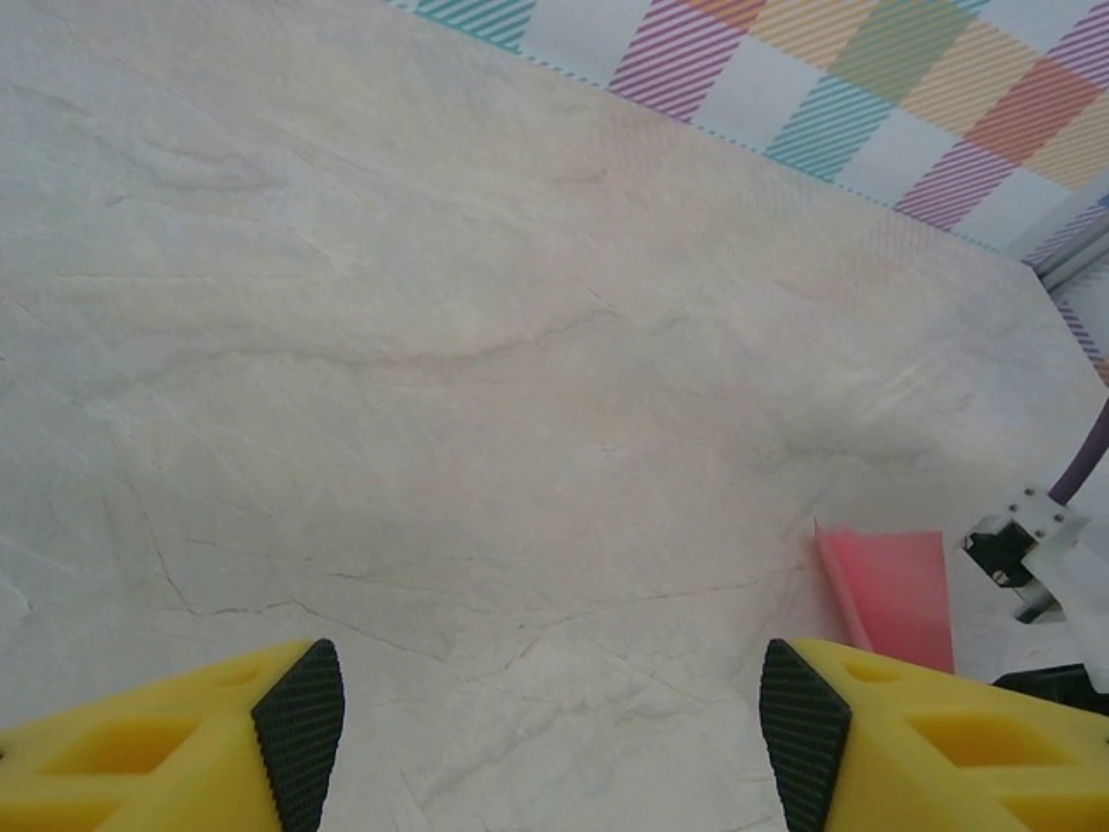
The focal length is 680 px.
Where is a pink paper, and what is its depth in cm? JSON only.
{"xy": [888, 579], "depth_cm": 36.2}
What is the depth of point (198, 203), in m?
0.338
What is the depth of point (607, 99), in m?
0.575
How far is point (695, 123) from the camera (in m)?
0.635
